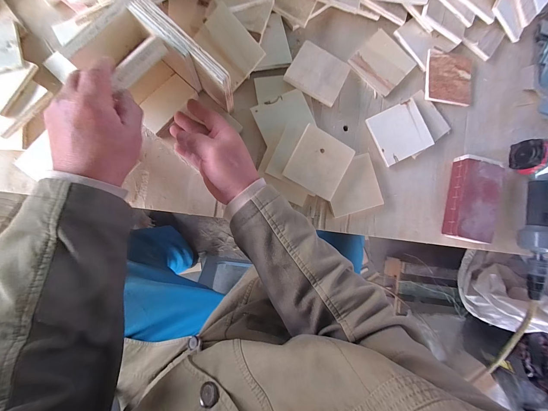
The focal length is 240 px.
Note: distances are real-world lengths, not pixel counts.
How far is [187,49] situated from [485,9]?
1.751ft

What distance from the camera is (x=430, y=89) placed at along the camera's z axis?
17.29 inches

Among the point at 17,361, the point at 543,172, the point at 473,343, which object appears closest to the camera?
the point at 17,361

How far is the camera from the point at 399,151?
426 mm

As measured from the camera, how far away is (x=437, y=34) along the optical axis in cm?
44.4

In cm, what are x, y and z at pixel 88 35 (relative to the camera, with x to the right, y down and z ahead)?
(-22.4, -20.6, 29.2)

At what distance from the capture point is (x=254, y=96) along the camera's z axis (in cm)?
41.6

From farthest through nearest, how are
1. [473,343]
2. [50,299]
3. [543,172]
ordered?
[473,343] → [543,172] → [50,299]

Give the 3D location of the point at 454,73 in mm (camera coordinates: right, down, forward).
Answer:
(333, -244, 444)

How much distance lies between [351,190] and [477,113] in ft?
0.975

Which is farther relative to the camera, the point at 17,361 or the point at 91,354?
the point at 91,354

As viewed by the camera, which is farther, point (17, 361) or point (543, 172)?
point (543, 172)

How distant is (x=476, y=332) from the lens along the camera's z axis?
920 millimetres

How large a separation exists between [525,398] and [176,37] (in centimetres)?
143.5

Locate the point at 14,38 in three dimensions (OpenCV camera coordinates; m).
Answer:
(-0.398, -0.256, 0.369)

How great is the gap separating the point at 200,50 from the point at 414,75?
1.262 ft

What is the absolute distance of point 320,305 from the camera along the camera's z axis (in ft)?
0.944

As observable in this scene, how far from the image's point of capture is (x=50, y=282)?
226mm

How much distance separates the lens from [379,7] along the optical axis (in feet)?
1.409

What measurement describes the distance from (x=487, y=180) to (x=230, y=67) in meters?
0.476

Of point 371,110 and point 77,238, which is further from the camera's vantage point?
point 371,110

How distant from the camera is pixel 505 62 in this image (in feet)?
1.541

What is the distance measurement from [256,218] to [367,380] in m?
0.194
